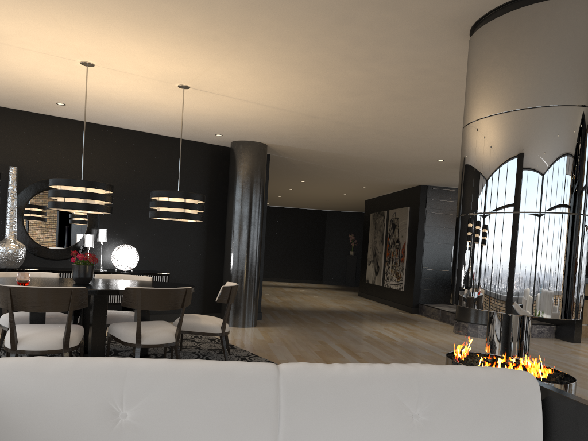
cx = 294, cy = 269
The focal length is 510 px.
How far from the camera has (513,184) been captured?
116 inches

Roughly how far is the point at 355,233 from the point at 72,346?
1536 centimetres

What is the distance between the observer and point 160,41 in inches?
154

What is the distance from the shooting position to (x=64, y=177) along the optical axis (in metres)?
6.68

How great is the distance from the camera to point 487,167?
309 centimetres

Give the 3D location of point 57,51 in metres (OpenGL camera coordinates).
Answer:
(-1.99, 1.83, -4.27)

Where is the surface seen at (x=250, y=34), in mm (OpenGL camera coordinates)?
(-316, 1710, -3689)

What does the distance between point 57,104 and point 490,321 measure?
17.6 feet

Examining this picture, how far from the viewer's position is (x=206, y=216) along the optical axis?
7.79 m

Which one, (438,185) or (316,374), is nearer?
(316,374)

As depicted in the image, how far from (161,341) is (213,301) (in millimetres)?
3601

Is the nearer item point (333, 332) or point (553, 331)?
point (333, 332)

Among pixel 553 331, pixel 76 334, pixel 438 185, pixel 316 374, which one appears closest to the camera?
pixel 316 374

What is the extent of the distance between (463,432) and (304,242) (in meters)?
17.0

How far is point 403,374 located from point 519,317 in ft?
5.60

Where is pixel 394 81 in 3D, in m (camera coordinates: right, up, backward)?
(0.89, 1.67, -4.51)

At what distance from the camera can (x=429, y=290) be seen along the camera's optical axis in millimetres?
10828

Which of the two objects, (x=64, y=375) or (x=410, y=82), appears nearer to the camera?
(x=64, y=375)

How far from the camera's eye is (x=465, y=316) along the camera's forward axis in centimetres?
806

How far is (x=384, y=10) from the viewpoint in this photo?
3.21 m

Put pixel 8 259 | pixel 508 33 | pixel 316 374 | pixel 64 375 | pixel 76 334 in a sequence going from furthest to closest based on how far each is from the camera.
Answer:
pixel 8 259 → pixel 76 334 → pixel 508 33 → pixel 316 374 → pixel 64 375

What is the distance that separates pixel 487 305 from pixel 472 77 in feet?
4.84

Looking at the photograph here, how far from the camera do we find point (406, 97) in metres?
4.94
